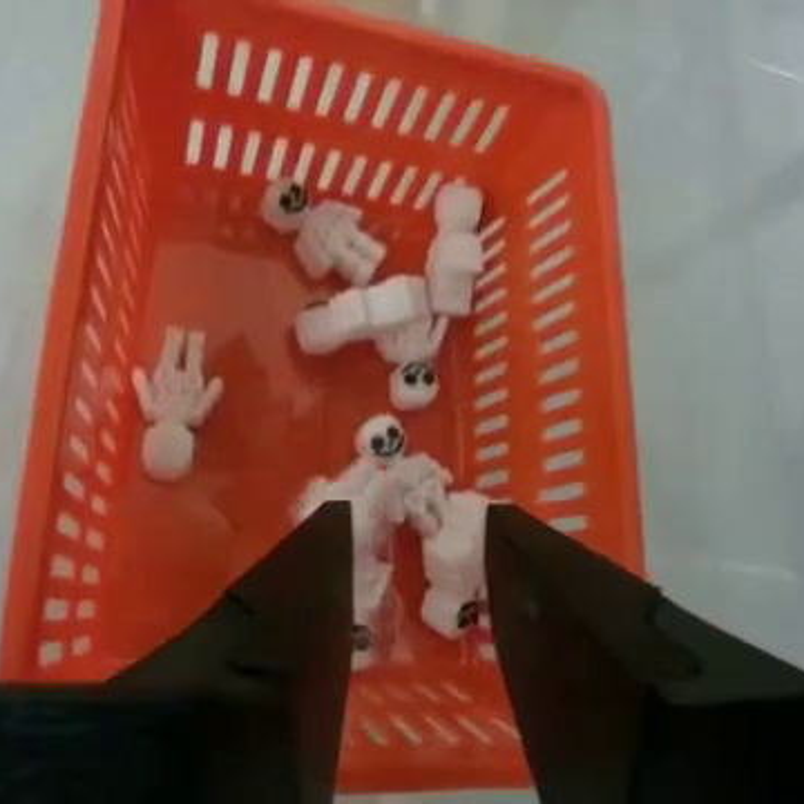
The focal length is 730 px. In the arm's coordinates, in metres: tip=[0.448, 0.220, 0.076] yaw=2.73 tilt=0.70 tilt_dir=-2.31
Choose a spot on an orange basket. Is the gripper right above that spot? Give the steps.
Orange basket: pixel (72, 525)
Spot straight below the gripper: (321, 576)
Offset right in the image ≈ -0.054 m
Offset up in the image ≈ 0.005 m
Image right, in the arm's axes = (cos(yaw), sin(yaw)) = (cos(2.73), sin(2.73)) = (-0.916, 0.400)
Image up, in the arm's axes = (-sin(yaw), cos(yaw)) = (-0.400, -0.916)
Move = offset right × image right + offset up × image up = -0.054 × (-0.916, 0.400) + 0.005 × (-0.400, -0.916) = (0.047, -0.026) m
Goal = tip + move = (0.448, 0.220) + (0.047, -0.026) = (0.495, 0.194) m
Length of the move = √(0.047² + (-0.026)²) = 0.054 m
Lined up (within 0.02 m)? 0.054 ≥ 0.02, so no
